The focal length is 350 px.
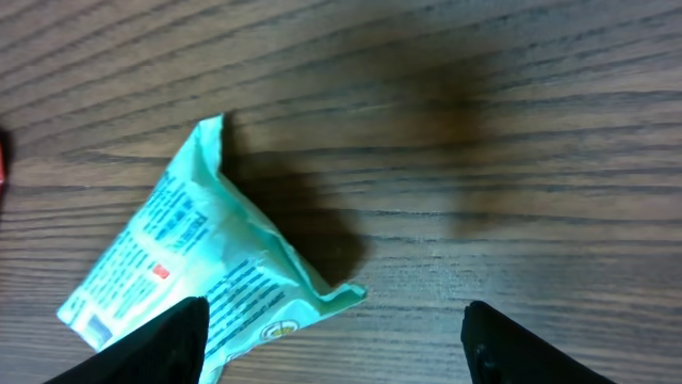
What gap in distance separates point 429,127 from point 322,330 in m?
0.09

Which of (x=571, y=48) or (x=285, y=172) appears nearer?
(x=571, y=48)

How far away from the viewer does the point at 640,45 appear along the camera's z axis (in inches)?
3.36

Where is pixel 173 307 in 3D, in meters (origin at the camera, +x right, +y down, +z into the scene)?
(-0.040, 0.028, 0.083)

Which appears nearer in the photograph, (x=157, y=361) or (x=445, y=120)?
(x=157, y=361)

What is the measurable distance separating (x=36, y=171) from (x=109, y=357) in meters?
0.13

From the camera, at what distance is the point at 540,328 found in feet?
0.39

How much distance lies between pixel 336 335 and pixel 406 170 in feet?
0.25

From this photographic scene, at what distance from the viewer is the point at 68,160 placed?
0.455 ft

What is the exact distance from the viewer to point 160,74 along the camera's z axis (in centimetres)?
11.7

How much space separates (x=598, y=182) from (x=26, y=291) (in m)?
0.25

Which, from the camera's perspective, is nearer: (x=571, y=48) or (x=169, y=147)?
(x=571, y=48)

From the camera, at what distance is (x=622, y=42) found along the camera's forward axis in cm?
8.6

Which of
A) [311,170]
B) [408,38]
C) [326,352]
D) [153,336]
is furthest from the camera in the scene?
[326,352]

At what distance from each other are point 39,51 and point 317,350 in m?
0.15

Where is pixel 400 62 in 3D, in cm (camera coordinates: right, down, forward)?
(1.8, -3.7, 9.9)

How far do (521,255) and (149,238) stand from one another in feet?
0.41

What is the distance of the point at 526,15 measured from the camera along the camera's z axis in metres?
0.09

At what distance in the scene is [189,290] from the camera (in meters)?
0.12

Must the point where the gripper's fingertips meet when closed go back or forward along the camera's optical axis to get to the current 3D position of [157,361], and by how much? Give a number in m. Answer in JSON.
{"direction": "back", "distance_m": 0.025}

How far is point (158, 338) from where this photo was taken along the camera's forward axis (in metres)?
0.07

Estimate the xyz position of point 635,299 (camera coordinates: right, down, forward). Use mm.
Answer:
(94, 34, 108)

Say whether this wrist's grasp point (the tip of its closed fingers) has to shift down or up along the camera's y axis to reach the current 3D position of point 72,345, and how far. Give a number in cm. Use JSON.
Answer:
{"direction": "down", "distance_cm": 4.8}

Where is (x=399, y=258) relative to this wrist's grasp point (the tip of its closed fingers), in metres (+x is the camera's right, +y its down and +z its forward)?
(0.022, -0.011, 0.027)

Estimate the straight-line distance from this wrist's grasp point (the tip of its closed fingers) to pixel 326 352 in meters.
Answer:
0.06

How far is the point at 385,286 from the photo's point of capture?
12.7cm

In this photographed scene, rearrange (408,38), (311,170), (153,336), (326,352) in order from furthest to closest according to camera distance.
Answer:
(326,352), (311,170), (408,38), (153,336)
